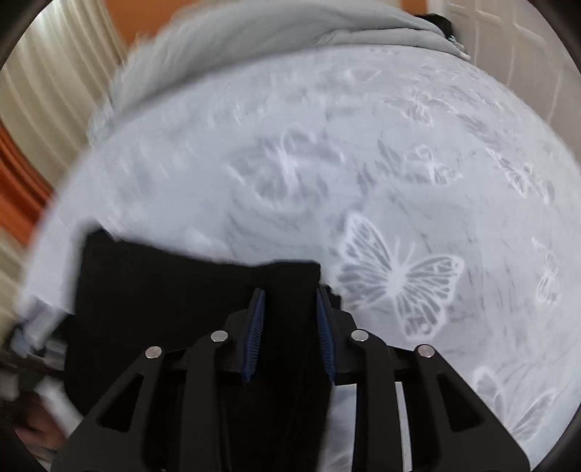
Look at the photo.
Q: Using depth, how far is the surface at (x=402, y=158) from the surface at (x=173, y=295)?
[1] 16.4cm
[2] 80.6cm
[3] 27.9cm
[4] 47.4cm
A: 3
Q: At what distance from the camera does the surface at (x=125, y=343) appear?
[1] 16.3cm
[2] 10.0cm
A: 1
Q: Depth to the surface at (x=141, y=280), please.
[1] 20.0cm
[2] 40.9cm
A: 1
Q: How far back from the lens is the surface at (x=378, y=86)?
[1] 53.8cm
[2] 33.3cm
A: 2
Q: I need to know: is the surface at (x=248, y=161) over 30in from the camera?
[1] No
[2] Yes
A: 1
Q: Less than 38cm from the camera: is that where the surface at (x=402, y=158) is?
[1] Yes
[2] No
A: 1
